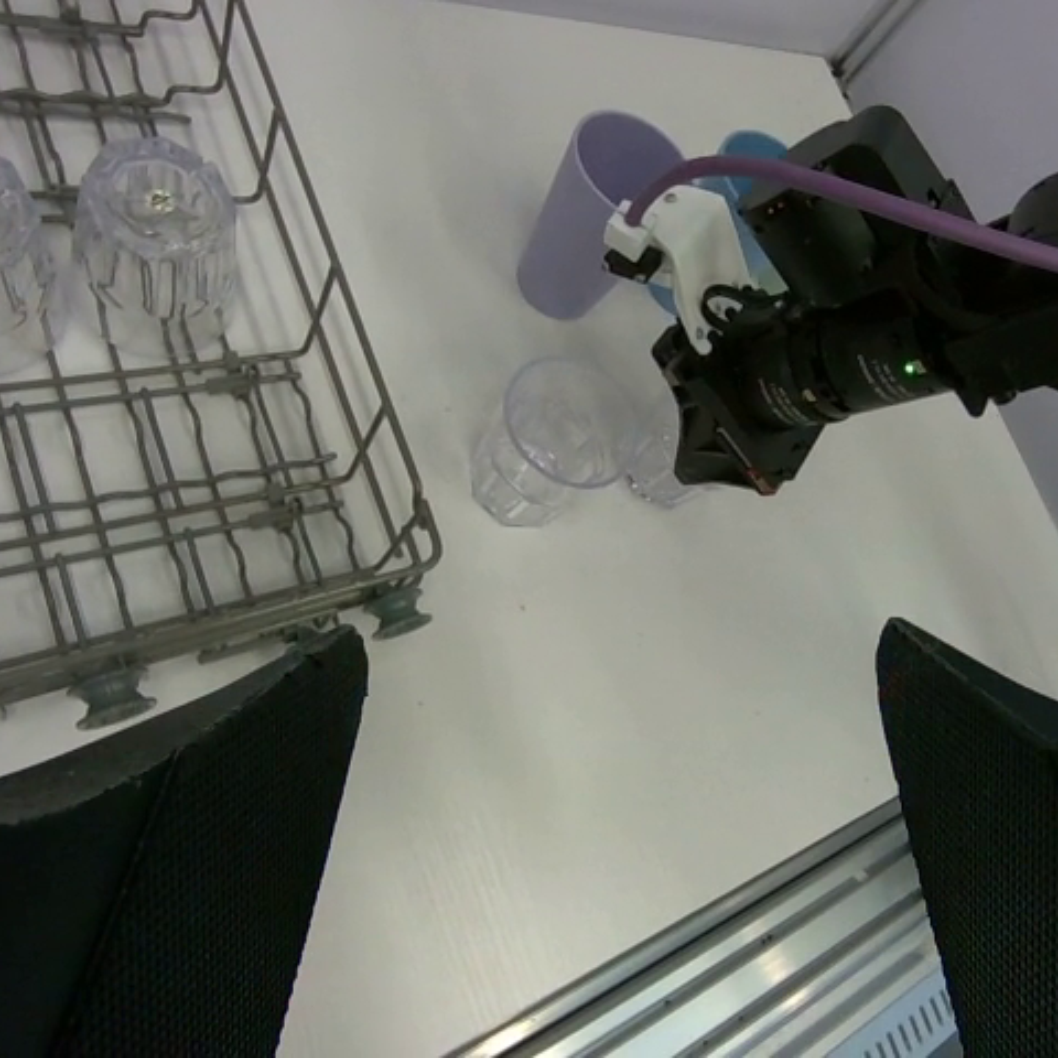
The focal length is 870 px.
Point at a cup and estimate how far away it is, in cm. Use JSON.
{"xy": [618, 153], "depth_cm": 56.2}
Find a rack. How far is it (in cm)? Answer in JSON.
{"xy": [117, 512], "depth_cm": 44.0}
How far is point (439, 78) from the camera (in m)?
0.653
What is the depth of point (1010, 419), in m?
0.910
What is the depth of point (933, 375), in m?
0.354
